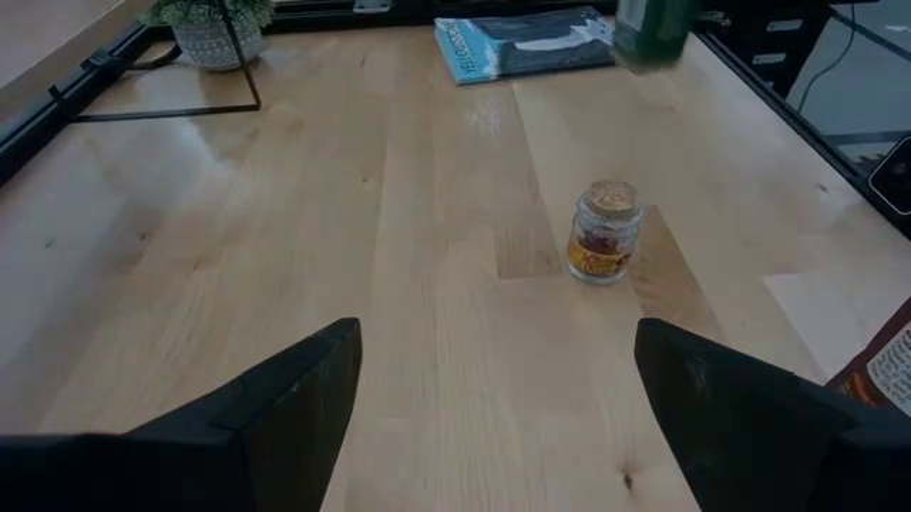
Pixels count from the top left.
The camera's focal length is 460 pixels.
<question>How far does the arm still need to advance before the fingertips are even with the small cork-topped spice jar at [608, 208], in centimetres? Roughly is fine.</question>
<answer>16 centimetres</answer>
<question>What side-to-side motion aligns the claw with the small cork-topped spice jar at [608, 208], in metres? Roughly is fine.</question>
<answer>Right: 0.08 metres</answer>
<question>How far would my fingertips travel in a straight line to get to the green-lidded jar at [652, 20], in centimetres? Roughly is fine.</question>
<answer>33 centimetres</answer>
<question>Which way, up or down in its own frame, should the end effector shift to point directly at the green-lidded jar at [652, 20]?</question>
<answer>Up</answer>
